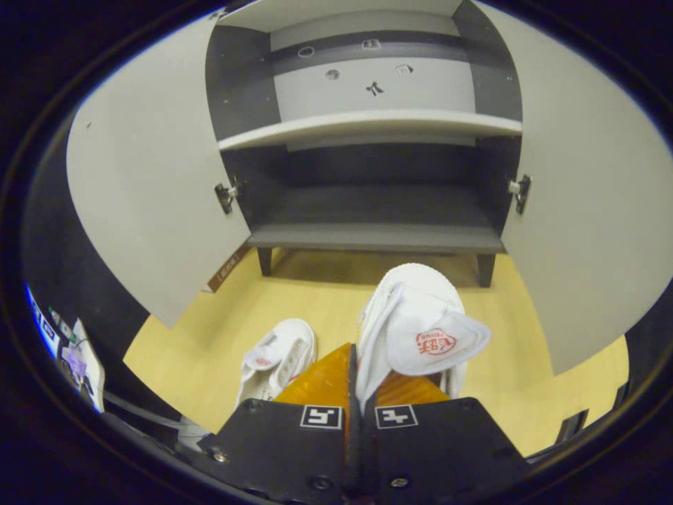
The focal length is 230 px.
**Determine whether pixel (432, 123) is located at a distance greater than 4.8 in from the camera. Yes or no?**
yes

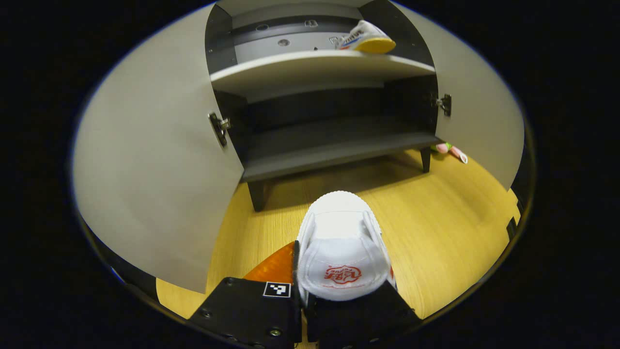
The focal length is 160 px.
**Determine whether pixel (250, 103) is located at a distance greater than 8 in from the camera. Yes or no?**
yes

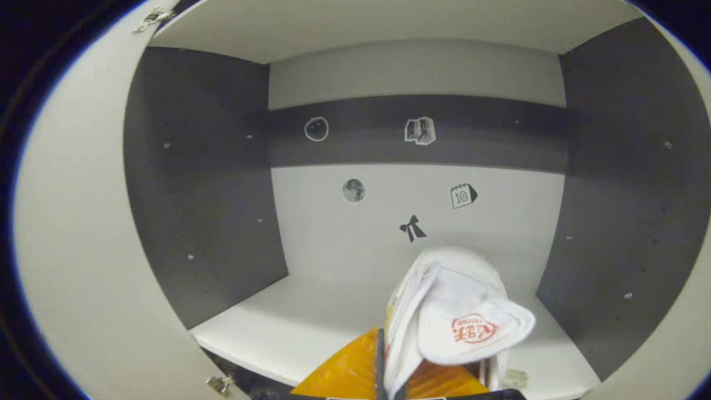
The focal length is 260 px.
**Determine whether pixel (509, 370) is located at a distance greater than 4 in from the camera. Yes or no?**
yes

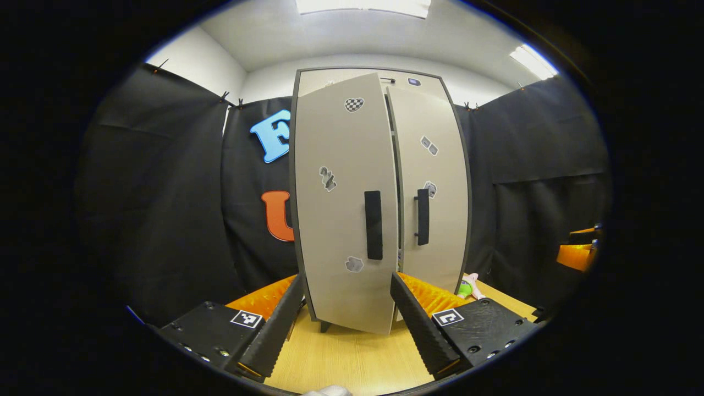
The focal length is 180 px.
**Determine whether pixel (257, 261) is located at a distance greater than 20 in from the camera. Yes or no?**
yes

